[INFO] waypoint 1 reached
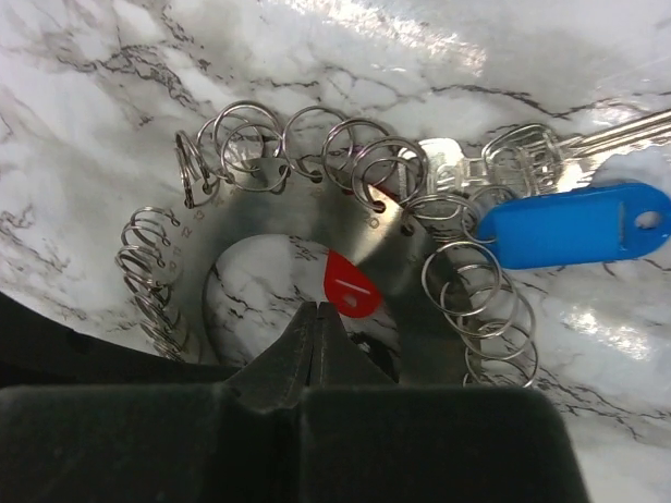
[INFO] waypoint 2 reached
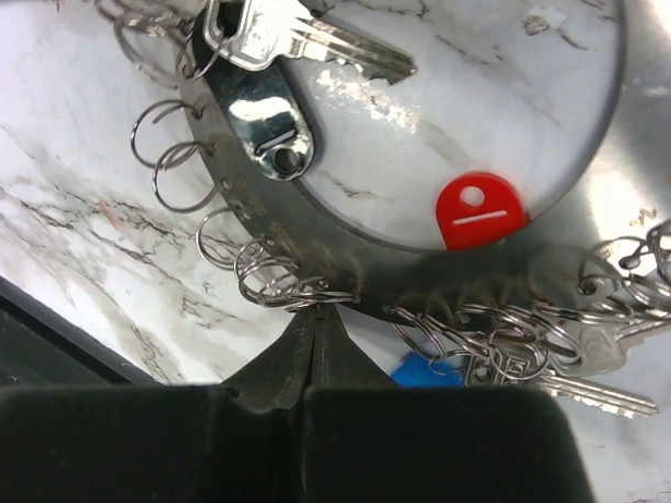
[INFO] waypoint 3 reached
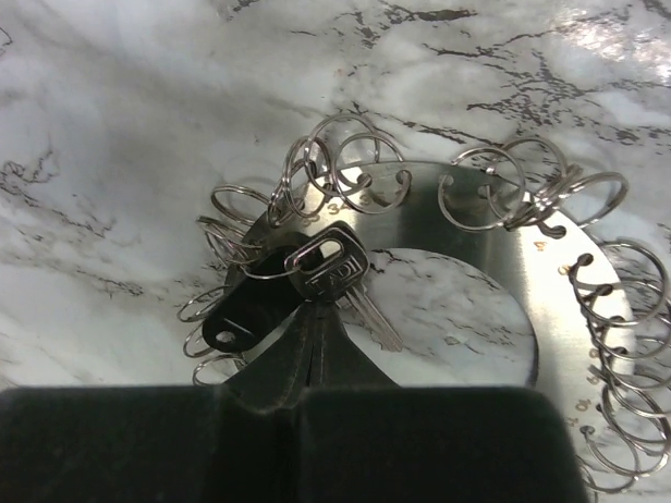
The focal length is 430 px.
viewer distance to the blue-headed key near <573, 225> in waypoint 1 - 12 centimetres.
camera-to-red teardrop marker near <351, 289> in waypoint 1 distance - 15 centimetres.
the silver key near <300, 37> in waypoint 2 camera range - 11 centimetres.
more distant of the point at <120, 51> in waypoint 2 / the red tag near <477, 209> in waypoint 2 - The point at <120, 51> in waypoint 2.
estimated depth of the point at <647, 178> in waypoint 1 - 11 centimetres.
